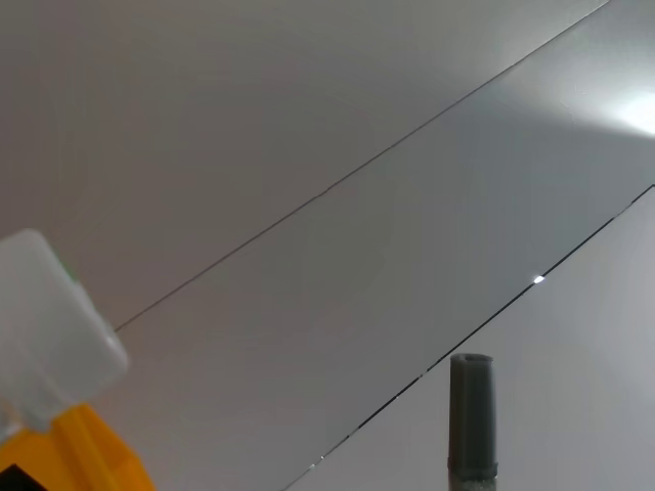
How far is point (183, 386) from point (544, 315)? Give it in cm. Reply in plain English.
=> The actual distance between point (183, 386) and point (544, 315) is close to 58.9 centimetres.
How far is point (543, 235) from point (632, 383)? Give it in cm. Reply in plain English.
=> The actual distance between point (543, 235) and point (632, 383) is close to 23.3 centimetres.
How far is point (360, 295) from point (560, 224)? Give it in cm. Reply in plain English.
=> The actual distance between point (360, 295) and point (560, 224) is close to 39.6 centimetres.
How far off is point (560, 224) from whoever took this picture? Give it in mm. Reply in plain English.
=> From where the picture was taken, point (560, 224) is about 930 millimetres away.
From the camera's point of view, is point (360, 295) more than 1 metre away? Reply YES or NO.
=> NO
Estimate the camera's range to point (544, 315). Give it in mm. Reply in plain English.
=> The distance between the lens and point (544, 315) is 947 millimetres.
